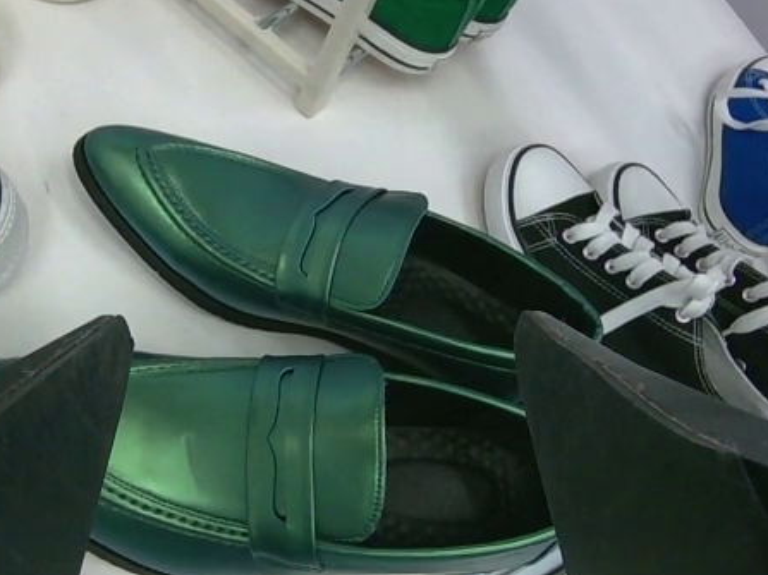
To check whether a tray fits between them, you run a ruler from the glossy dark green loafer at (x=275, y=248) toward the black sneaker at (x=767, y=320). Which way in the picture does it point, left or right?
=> right
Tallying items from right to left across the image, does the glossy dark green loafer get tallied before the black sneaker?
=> no
